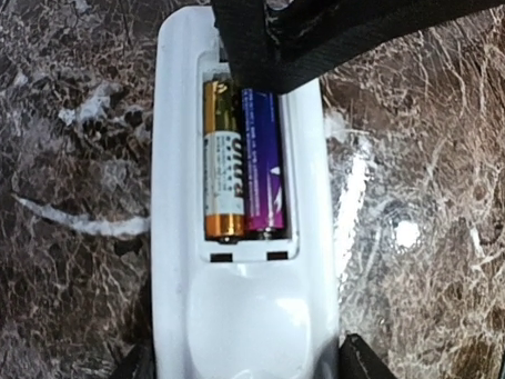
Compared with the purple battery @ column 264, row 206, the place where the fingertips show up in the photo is lower.
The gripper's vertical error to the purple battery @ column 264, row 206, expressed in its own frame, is 37 mm up.
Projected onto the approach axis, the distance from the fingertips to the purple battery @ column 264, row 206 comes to 18 mm.
